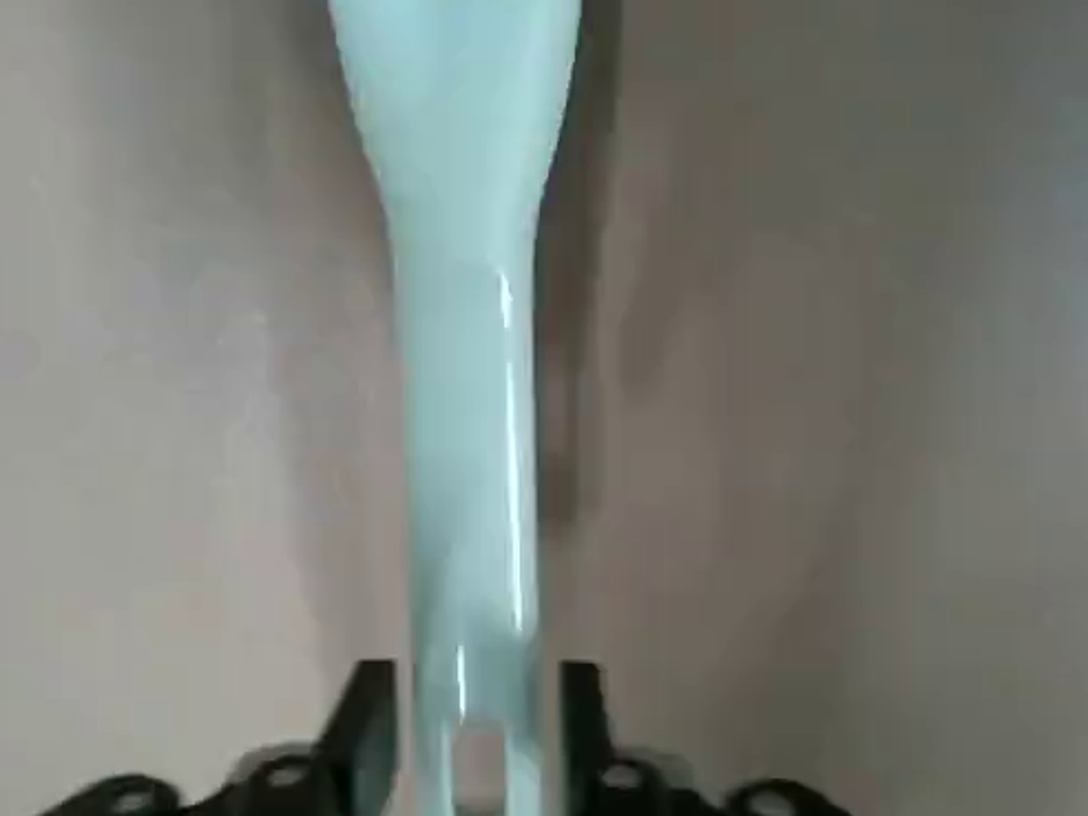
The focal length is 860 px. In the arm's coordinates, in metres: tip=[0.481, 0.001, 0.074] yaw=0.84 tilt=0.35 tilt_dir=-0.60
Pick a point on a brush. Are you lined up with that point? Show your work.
Brush: at (458, 217)
Where the gripper would land: (480, 706)
Error right in the picture ≈ 0.000 m
Error up in the picture ≈ 0.083 m
Picture right, in the arm's axes = (cos(yaw), sin(yaw)) = (cos(0.84), sin(0.84)) = (0.667, 0.745)
Picture up, in the arm's axes = (-sin(yaw), cos(yaw)) = (-0.745, 0.667)
Move = error right * picture right + error up * picture up = 0.000 * (0.667, 0.745) + 0.083 * (-0.745, 0.667) = (-0.062, 0.055) m
New position = tip + move = (0.481, 0.001) + (-0.062, 0.055) = (0.419, 0.056) m
Distance to move = sqrt((-0.062)^2 + 0.055^2) = 0.083 m
Lined up (within 0.02 m)? 0.083 >= 0.02, so no
